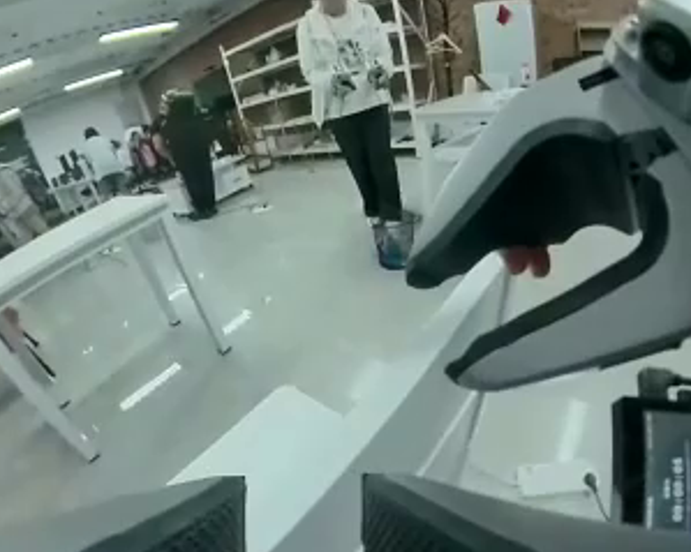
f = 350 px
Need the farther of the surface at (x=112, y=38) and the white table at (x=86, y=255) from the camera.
The farther one is the surface at (x=112, y=38).
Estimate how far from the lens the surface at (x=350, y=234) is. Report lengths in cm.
It's 249 cm away.
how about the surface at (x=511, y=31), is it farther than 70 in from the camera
yes
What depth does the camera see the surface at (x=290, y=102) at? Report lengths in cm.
It's roughly 478 cm from the lens.
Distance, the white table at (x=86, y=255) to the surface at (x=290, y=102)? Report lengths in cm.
I'd say 453 cm.
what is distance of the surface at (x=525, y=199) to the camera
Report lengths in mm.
About 136 mm from the camera.
